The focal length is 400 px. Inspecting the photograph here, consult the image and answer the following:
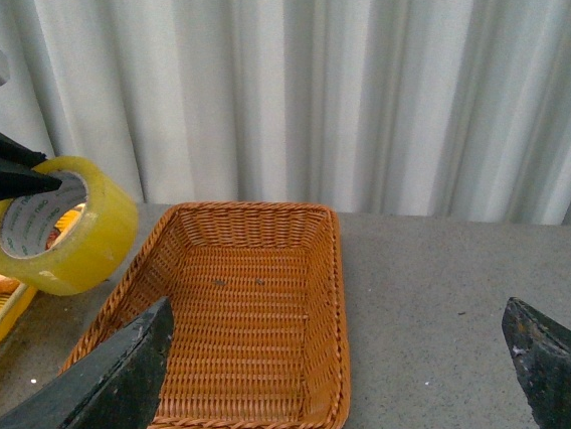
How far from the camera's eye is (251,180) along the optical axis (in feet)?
2.35

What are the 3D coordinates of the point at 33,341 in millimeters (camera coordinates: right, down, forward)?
(-285, 144, 457)

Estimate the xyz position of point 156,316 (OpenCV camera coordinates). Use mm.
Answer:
(-29, 23, 91)

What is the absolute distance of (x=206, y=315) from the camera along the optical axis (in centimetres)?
46.8

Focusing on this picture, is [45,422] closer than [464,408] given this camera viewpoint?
Yes

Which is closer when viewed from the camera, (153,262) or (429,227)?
(153,262)

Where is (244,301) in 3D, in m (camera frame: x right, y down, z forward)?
(-0.049, 0.106, 0.487)

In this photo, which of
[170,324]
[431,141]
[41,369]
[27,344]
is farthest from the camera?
[431,141]

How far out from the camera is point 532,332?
85mm

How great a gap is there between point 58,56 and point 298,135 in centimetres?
37.5

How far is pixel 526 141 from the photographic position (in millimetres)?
616

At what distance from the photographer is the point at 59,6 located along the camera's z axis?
1.832 ft

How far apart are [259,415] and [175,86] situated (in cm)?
48.5

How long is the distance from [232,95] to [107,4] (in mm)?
216

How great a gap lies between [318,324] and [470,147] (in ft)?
1.44

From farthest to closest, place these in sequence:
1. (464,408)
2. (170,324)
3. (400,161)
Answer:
(400,161) → (464,408) → (170,324)

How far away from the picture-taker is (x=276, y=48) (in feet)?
1.93

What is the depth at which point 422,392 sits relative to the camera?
15.34 inches

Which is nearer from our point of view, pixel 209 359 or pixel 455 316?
pixel 209 359

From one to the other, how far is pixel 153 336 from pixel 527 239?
0.69 m

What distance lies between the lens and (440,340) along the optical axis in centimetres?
44.7

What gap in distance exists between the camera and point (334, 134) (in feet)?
2.20

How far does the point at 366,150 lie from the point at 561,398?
611mm
